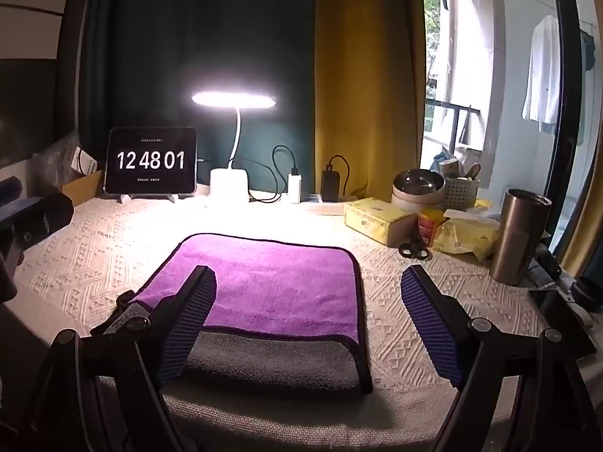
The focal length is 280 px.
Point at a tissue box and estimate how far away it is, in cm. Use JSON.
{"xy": [380, 221], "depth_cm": 51.0}
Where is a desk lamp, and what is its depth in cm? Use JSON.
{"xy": [227, 184], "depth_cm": 64.9}
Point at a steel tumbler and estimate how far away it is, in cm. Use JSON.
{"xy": [526, 211], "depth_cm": 33.4}
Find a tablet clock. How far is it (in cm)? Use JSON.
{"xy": [148, 160], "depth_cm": 62.2}
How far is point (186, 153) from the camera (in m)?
0.662
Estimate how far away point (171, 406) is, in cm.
17.0
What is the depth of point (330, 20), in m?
0.578
